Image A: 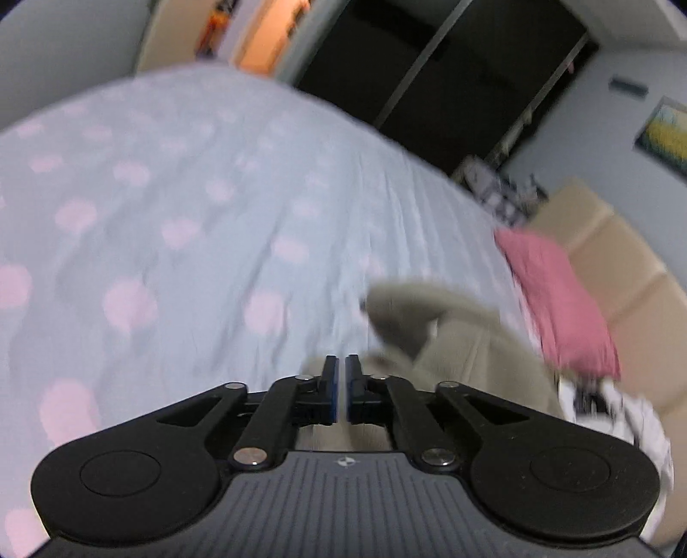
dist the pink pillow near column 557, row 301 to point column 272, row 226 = 0.945 m
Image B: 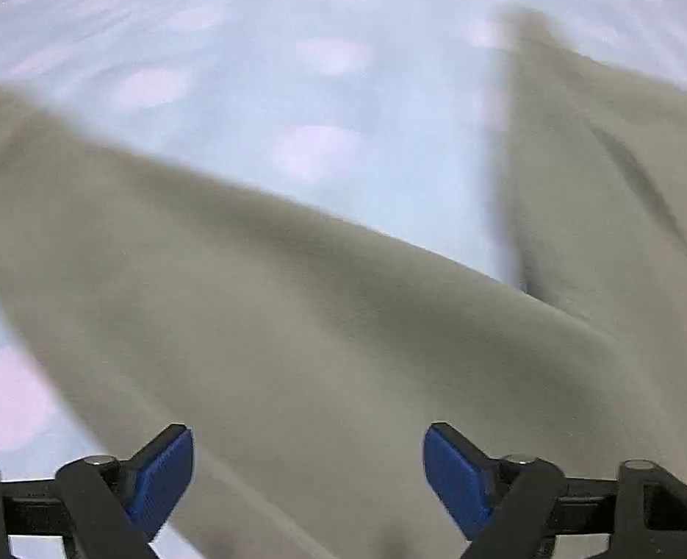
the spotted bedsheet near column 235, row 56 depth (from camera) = 0.473 m
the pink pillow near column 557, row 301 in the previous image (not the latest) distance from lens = 0.918 m
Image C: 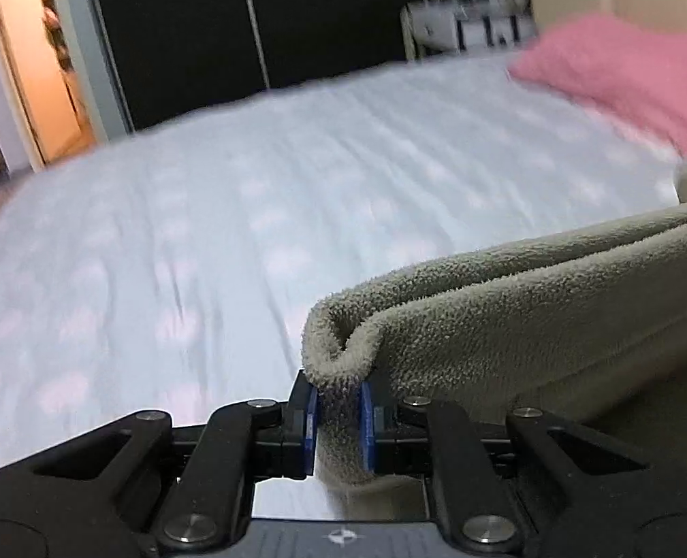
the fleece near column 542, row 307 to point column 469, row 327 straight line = 0.030 m
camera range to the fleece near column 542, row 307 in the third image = 0.164 m
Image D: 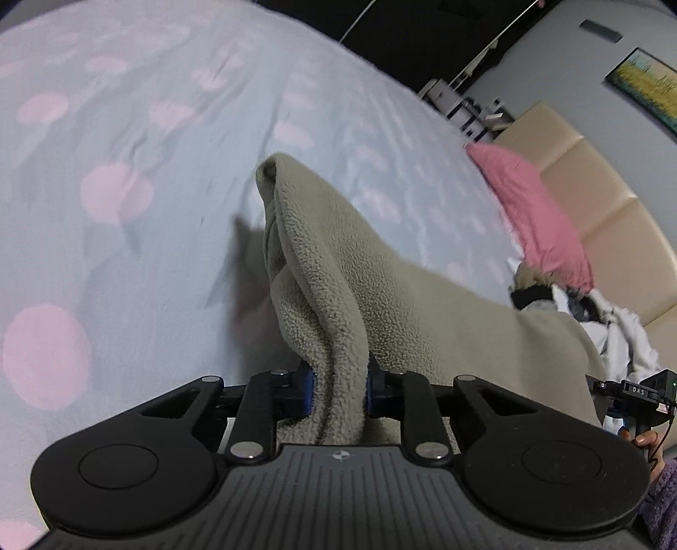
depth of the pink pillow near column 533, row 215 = 0.912 m
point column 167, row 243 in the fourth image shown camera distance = 0.220 m
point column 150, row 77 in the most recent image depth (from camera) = 0.298 m
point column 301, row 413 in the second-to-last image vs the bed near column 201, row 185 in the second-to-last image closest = point column 301, row 413 in the second-to-last image
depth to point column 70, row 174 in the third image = 1.167 m
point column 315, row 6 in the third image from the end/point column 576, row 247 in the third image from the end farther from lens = point column 315, row 6 in the third image from the end
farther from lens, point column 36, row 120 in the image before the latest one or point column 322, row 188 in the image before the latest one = point column 36, row 120 in the image before the latest one
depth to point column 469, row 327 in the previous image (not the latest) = 0.155 m
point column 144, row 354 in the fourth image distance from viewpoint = 0.172 m
